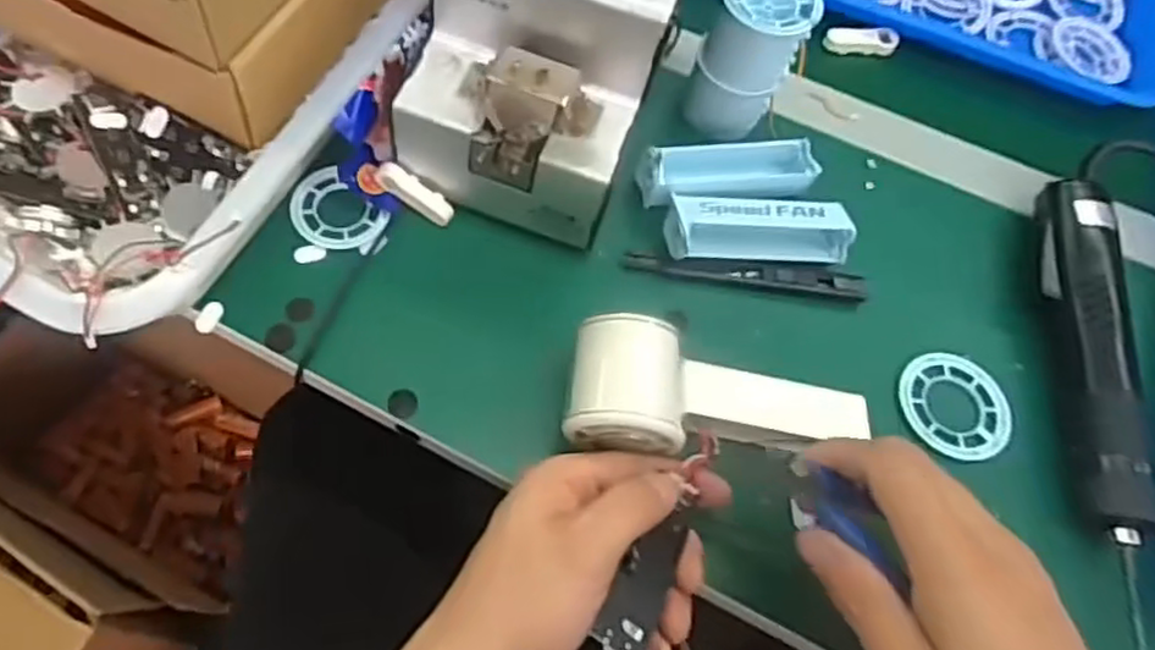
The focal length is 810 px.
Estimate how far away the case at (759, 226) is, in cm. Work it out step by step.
Opposite edges: (663, 226), (857, 234)
Physical size ≈ 11.4 cm
Size in the image = √((857 - 663)² + (234 - 226)²) = 194 px
Depth = focal length · physical size / size in the image = 810 · 11.4 / 194 = 47.6 cm
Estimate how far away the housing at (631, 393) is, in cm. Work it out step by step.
Opposite edges: (623, 312), (623, 451)
Physical size ≈ 7.1 cm
Size in the image = 451 - 312 = 139 px
Depth = focal length · physical size / size in the image = 810 · 7.1 / 139 = 41.4 cm
